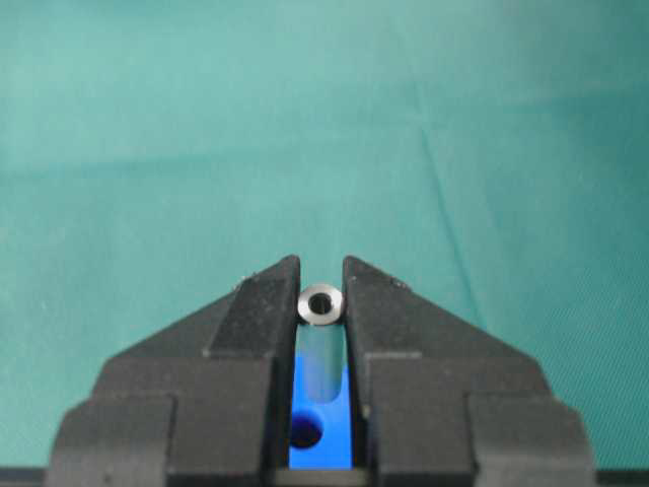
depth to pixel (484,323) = 11 inches.
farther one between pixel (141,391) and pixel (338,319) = Pixel (338,319).
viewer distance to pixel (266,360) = 4 inches.
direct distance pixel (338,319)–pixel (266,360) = 2 inches.
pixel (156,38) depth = 15 inches.
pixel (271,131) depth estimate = 14 inches.
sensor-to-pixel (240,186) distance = 13 inches.
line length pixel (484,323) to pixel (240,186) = 5 inches.
